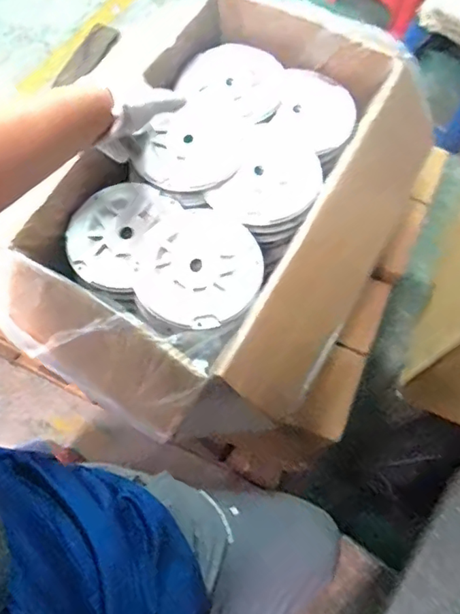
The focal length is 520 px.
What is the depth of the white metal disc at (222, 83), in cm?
67.1
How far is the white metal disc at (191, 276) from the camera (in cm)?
56.8
